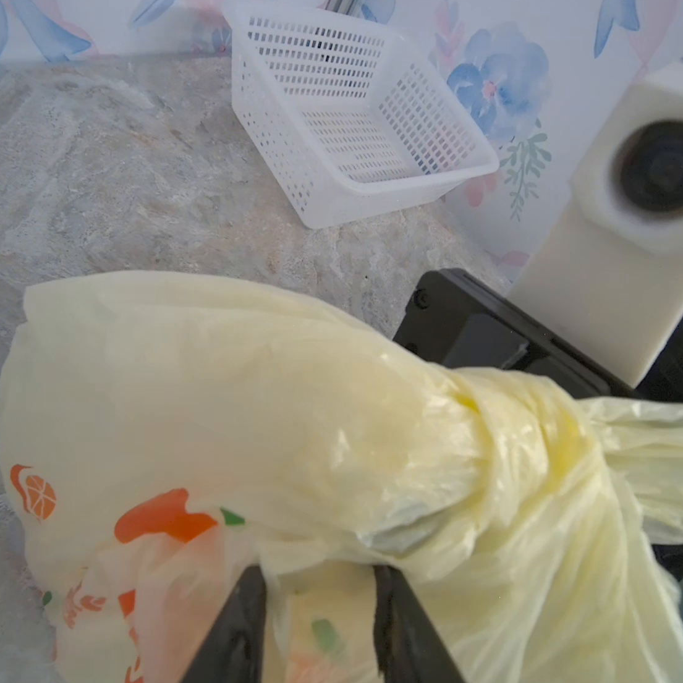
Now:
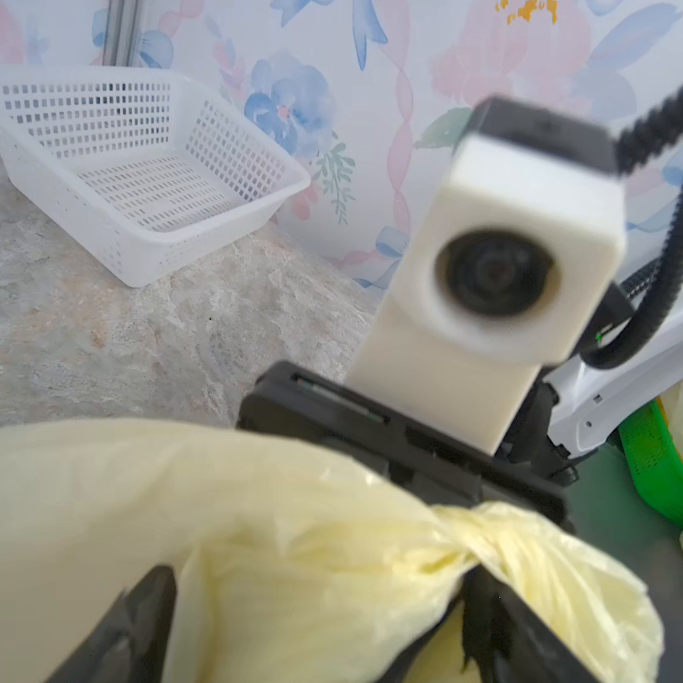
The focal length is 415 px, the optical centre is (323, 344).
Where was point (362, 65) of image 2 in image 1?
[598, 51]
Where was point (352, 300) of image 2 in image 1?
hidden
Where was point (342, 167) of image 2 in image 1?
[535, 160]
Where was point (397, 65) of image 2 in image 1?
[640, 57]
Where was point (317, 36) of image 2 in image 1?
[554, 12]
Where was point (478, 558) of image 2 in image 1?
moved
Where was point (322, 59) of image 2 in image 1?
[552, 37]
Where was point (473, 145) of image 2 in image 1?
moved
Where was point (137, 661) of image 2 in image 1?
on the gripper
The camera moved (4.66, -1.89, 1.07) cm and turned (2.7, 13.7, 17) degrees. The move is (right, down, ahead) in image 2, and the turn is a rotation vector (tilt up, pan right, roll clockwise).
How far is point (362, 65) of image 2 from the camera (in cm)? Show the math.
In image 1: (598, 51)
Lens distortion: small, but non-square pixels can throw off triangulation
Estimated depth ≈ 60.0 cm
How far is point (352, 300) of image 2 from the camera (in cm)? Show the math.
In image 1: hidden, so can't triangulate
Estimated depth ≈ 66.9 cm
